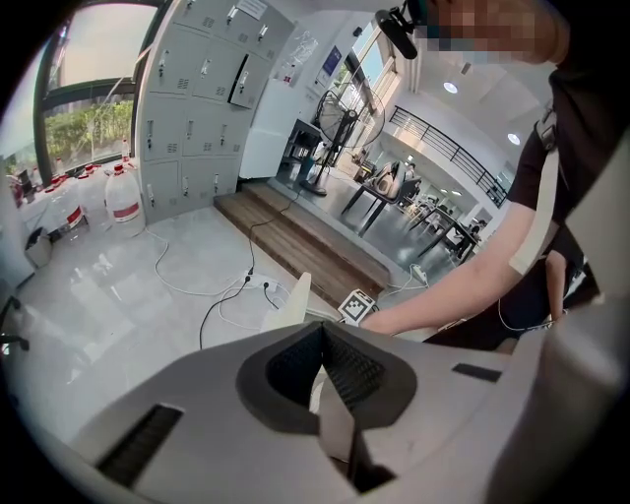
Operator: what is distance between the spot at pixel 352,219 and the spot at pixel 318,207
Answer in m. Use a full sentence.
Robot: The distance from the spot at pixel 352,219 to the spot at pixel 318,207 is 0.48 m.
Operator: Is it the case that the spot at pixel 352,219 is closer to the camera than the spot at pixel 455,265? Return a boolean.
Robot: true
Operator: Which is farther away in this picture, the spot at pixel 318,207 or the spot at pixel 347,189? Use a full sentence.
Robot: Comparing the spot at pixel 347,189 and the spot at pixel 318,207, the more distant object is the spot at pixel 347,189.
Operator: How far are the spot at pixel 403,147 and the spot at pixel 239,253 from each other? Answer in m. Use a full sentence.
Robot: A string stretched from the spot at pixel 403,147 to the spot at pixel 239,253 would measure 6.68 m.
